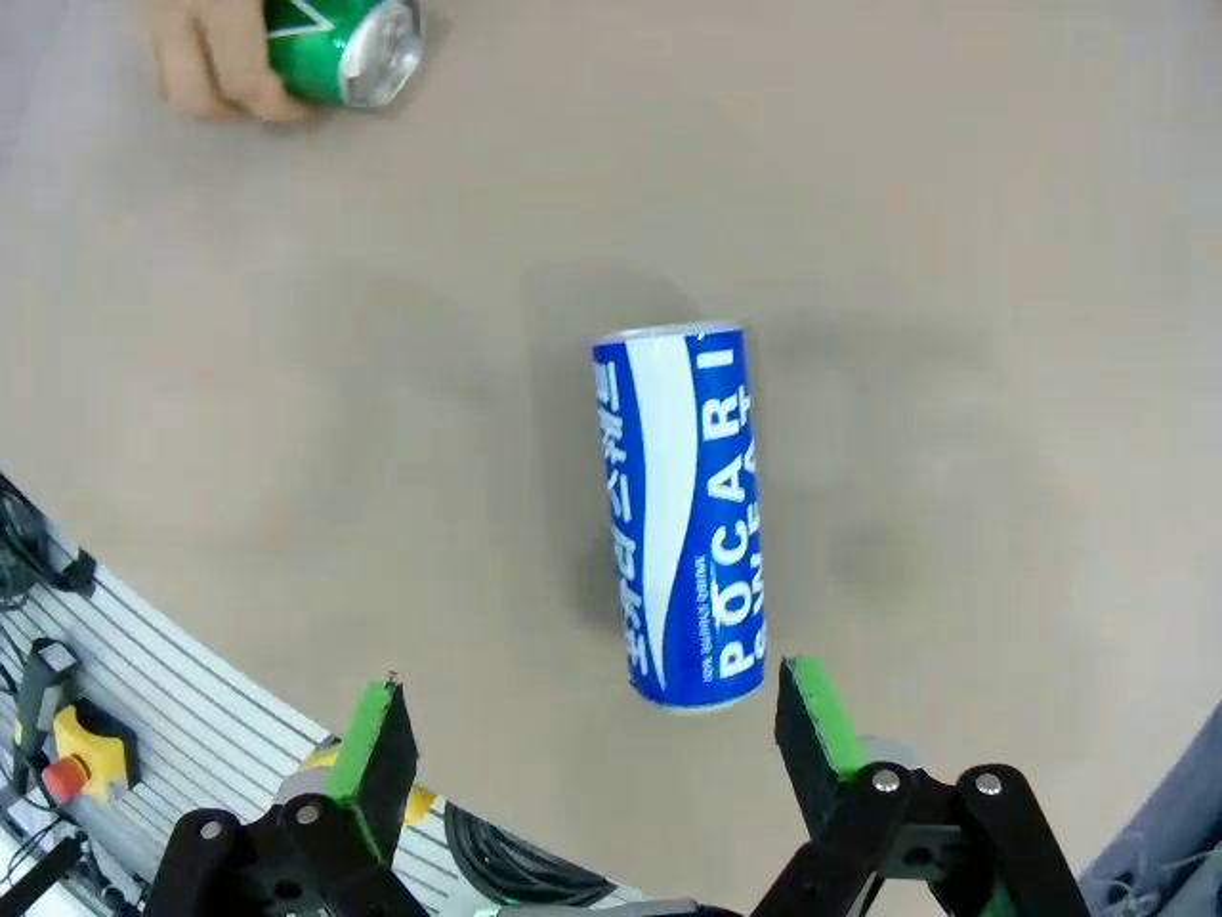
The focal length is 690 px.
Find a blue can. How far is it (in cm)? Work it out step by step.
Pixel: (678, 512)
Endpoints: (612, 524), (759, 511)
Span in the image = √((759 − 612)² + (524 − 511)²) = 148 px
Physical span ≈ 5.0 cm
Depth = focal length × physical span / span in the image = 690 × 5.0 / 148 = 23.3 cm
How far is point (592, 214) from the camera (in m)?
0.251
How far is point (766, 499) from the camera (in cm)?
26.4
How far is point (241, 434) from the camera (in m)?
0.292
